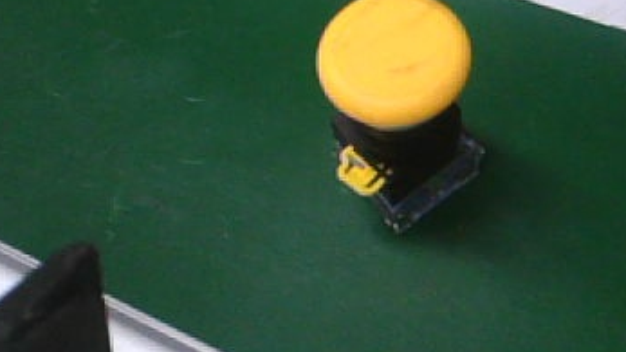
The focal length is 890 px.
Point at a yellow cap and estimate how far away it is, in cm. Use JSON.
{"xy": [392, 62], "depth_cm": 20.1}
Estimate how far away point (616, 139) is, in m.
0.275
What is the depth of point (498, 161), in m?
0.274
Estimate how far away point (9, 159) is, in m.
0.289
